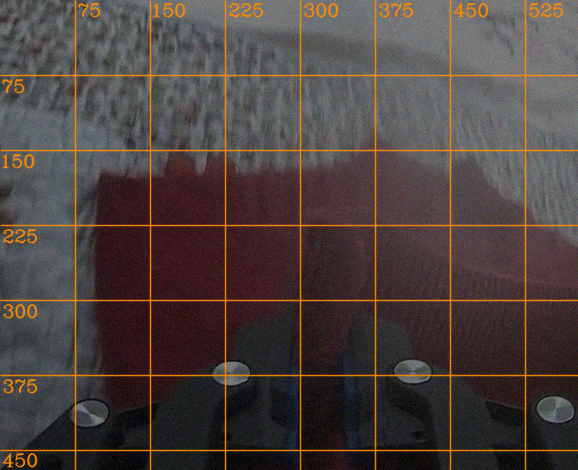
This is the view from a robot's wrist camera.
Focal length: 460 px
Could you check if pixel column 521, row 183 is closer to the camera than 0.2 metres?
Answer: no
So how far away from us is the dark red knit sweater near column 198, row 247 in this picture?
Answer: The camera is 0.285 metres from the dark red knit sweater near column 198, row 247.
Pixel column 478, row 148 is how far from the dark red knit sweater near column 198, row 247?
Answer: I'd say 0.344 metres.
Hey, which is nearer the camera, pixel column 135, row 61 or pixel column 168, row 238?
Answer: Pixel column 168, row 238 is nearer.
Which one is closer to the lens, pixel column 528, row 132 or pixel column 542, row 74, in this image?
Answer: Pixel column 528, row 132 is nearer.
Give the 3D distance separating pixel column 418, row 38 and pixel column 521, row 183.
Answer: They're about 0.229 metres apart.
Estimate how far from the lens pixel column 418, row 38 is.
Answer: The camera is 0.542 metres from pixel column 418, row 38.
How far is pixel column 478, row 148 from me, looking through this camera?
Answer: Around 0.478 metres.
